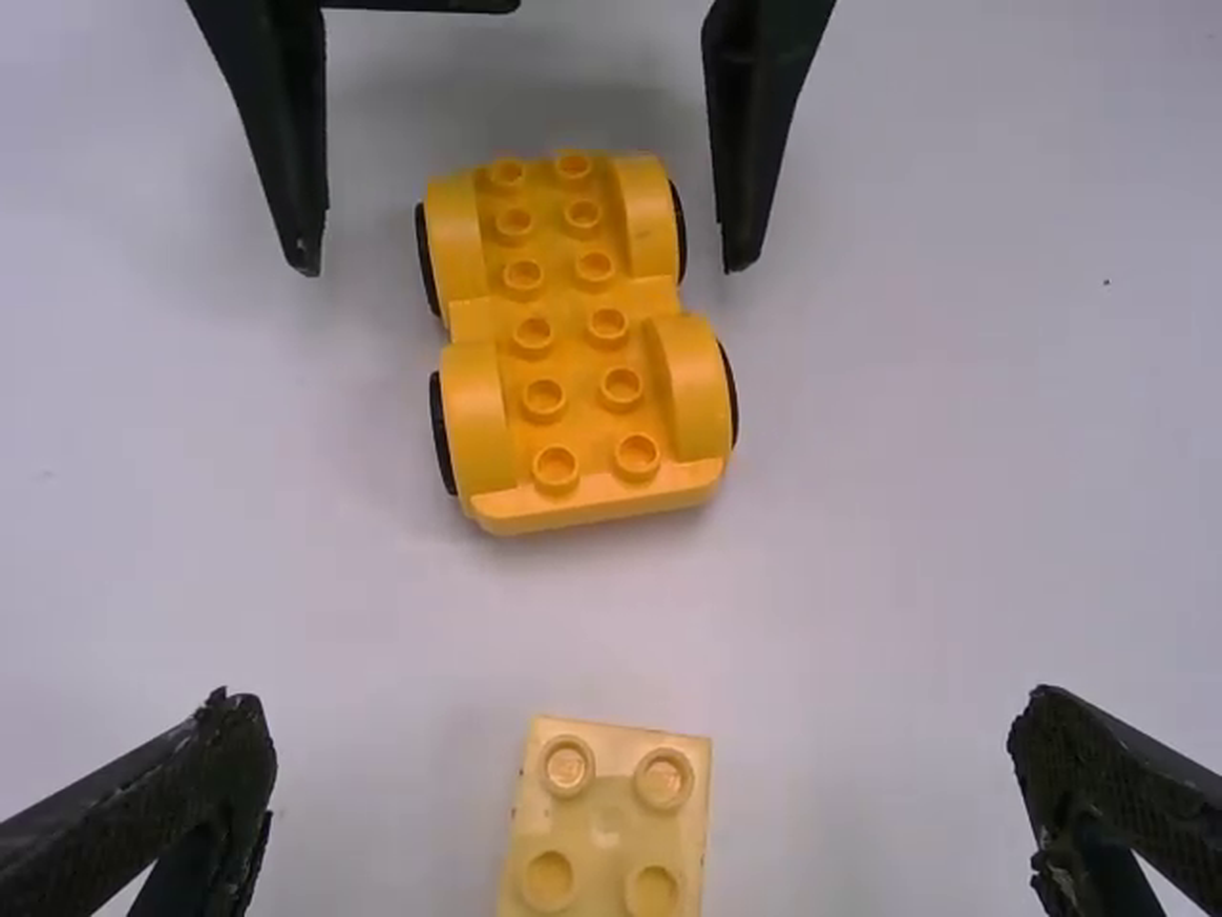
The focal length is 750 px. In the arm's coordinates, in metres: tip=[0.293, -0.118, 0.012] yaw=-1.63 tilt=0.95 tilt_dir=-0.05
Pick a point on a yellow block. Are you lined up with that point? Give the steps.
Yellow block: at (608, 835)
Going straight down, the gripper lands at: (634, 765)
Offset right in the image ≈ -0.004 m
Offset up in the image ≈ -0.011 m
Image right, in the arm's axes = (cos(yaw), sin(yaw)) = (cos(-1.63), sin(-1.63)) = (-0.059, -0.998)
Image up, in the arm's axes = (-sin(yaw), cos(yaw)) = (0.998, -0.059)
Move = offset right × image right + offset up × image up = -0.004 × (-0.059, -0.998) + (-0.011) × (0.998, -0.059) = (-0.011, 0.005) m
Goal = tip + move = (0.293, -0.118) + (-0.011, 0.005) = (0.282, -0.113) m
Distance to move = √((-0.011)² + 0.005²) = 0.012 m
Lined up (within 0.02 m)? 0.012 < 0.02, so yes
